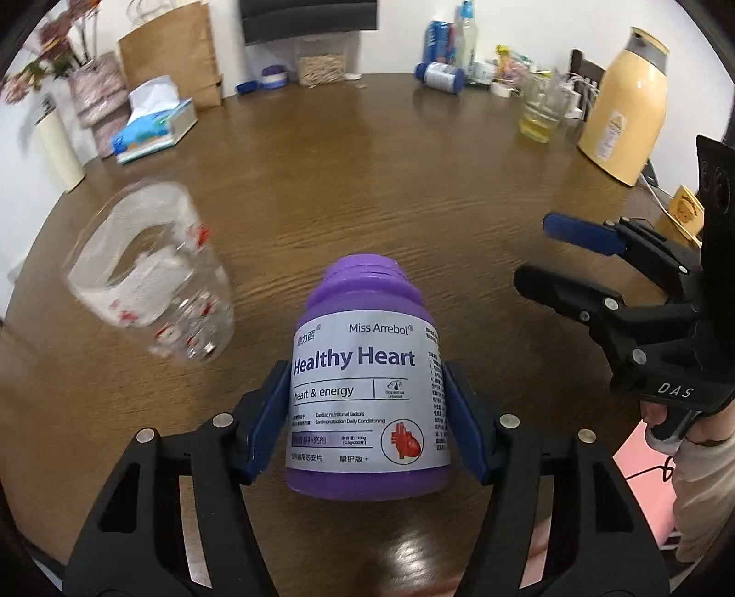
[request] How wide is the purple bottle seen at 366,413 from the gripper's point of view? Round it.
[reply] ~5 centimeters
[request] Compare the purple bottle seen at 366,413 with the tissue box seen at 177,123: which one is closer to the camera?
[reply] the purple bottle
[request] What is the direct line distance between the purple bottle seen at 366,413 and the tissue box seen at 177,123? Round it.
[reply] ~49 centimeters
